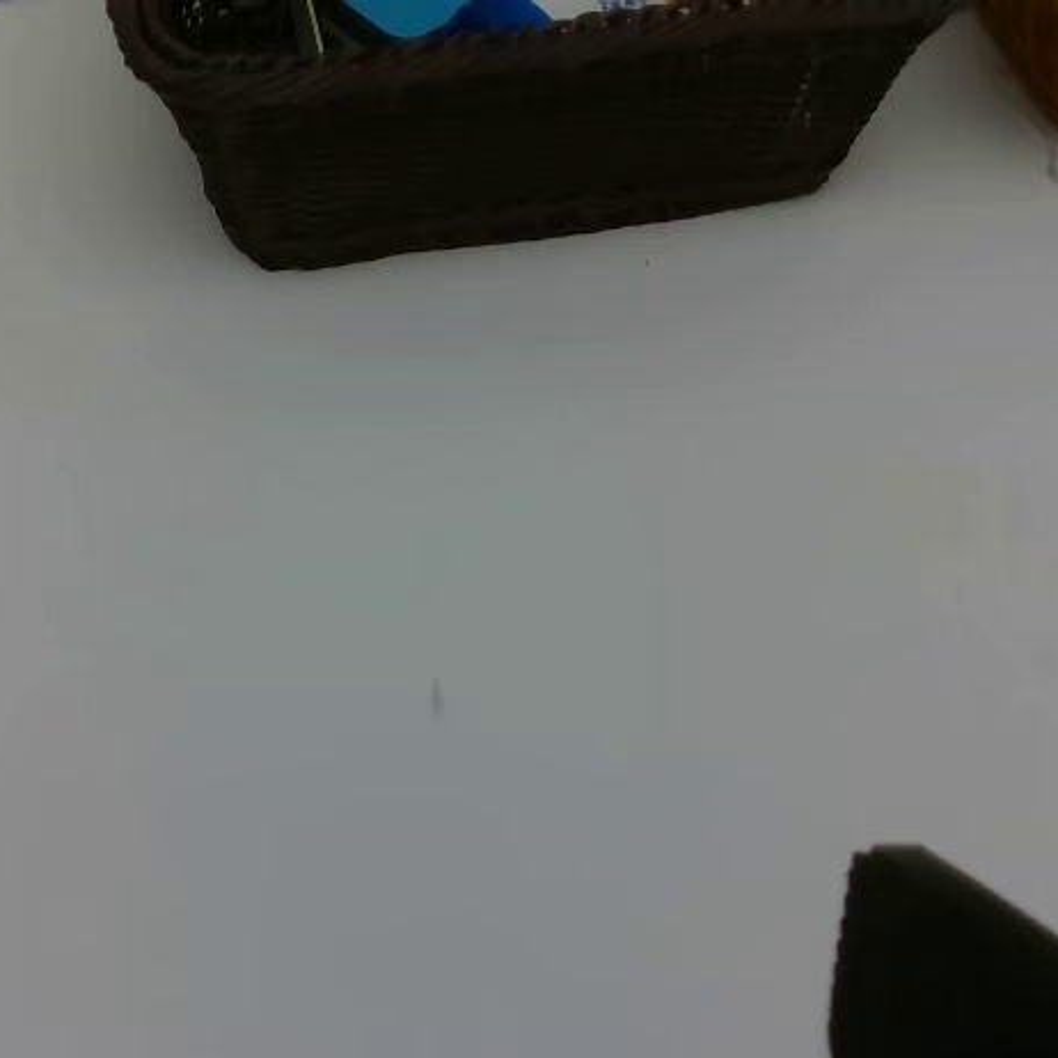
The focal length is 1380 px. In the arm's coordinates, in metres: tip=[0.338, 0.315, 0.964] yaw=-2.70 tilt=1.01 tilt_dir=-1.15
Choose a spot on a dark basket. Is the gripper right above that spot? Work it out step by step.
Dark basket: at (518, 161)
Spot straight below the gripper: below the picture
Offset right in the picture ~ 0.066 m
Offset up in the picture ~ 0.355 m
Picture right, in the arm's axes = (cos(yaw), sin(yaw)) = (cos(-2.70), sin(-2.70)) = (-0.904, -0.427)
Picture up, in the arm's axes = (-sin(yaw), cos(yaw)) = (0.427, -0.904)
Move = offset right * picture right + offset up * picture up = 0.066 * (-0.904, -0.427) + 0.355 * (0.427, -0.904) = (0.092, -0.349) m
New position = tip + move = (0.338, 0.315) + (0.092, -0.349) = (0.430, -0.034) m
Length of the move = sqrt(0.092**2 + (-0.349)**2) = 0.361 m
Lined up (within 0.02 m)? 0.361 >= 0.02, so no
